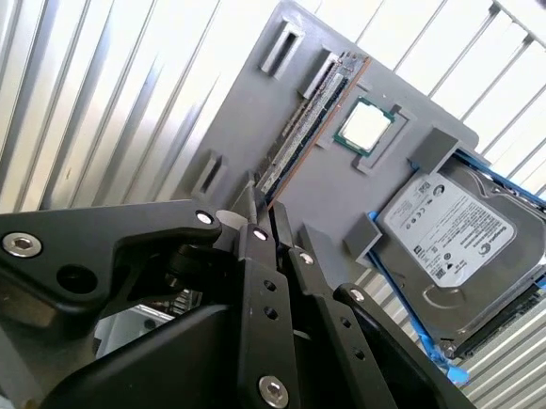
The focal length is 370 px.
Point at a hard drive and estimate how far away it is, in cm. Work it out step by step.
Pixel: (461, 246)
Edges: (403, 295), (523, 199)
Size in pixels = √((523 − 403)² + (295 − 199)²) = 154 px
Physical size ≈ 9.8 cm
Distance = focal length × physical size ÷ size in pixels = 370 × 9.8 ÷ 154 = 23.5 cm
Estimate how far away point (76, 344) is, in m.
0.066
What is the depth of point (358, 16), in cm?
26.9
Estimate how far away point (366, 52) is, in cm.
27.7
